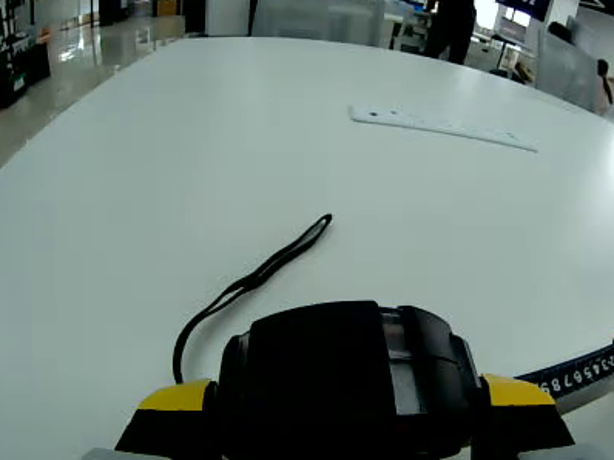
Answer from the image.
Q: depth of the tape measure at pixel column 347, row 363
(A) 0.155 metres
(B) 0.071 metres
(C) 0.339 metres
(D) 0.743 metres
A: B
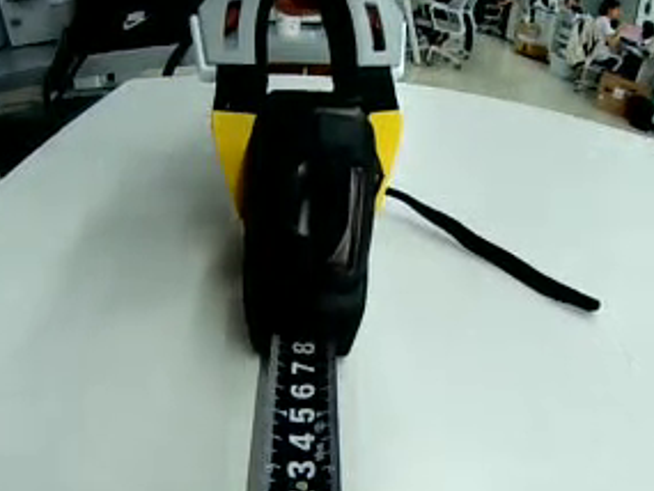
Q: depth of the case at pixel column 310, row 228
(A) 0.324 metres
(B) 0.035 metres
(C) 0.154 metres
(D) 0.073 metres
A: C
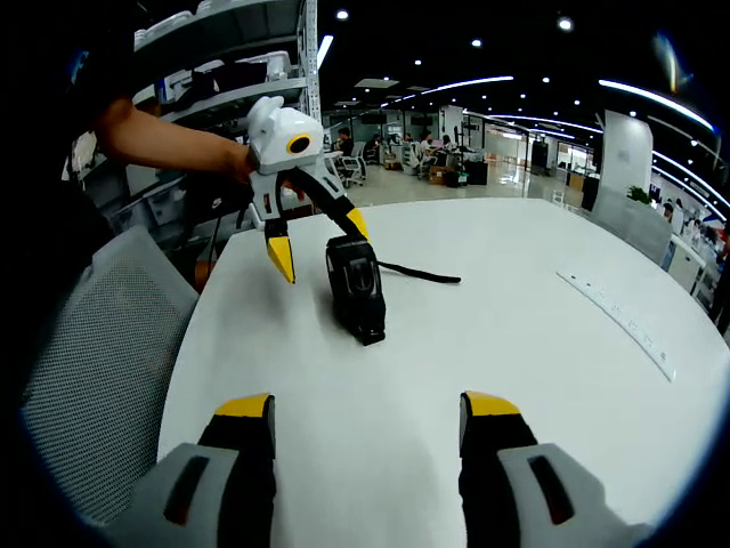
Q: depth of the tape measure at pixel column 357, row 283
(A) 0.888 metres
(B) 0.221 metres
(C) 0.443 metres
A: B
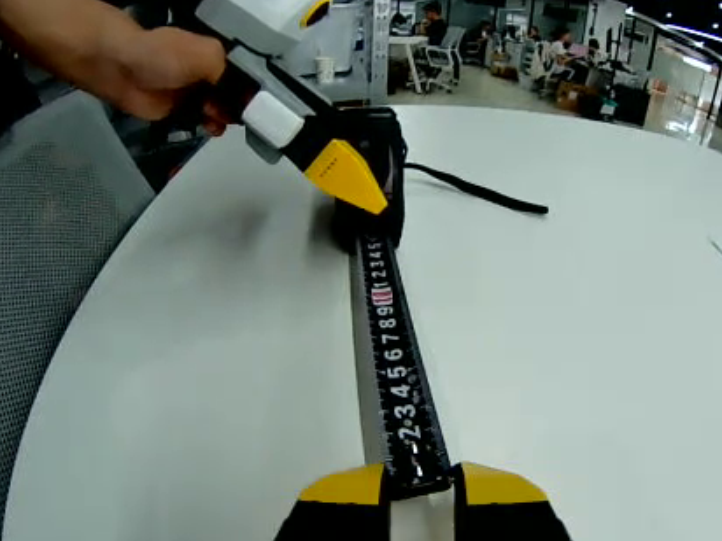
Q: depth of the blade at pixel column 395, row 366
(A) 0.151 metres
(B) 0.085 metres
A: A
